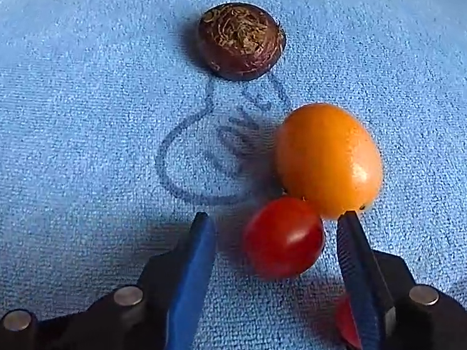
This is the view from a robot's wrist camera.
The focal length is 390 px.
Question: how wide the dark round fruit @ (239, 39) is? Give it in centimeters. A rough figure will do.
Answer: About 4 centimeters.

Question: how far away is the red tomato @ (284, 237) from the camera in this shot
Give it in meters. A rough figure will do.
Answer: Looks like 0.11 meters.

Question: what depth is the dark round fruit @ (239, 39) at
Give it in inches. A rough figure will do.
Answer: I'd estimate 7 inches.

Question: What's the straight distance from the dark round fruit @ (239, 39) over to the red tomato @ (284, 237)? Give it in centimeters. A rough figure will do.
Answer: ~9 centimeters

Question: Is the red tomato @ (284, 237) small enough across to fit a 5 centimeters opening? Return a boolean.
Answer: true

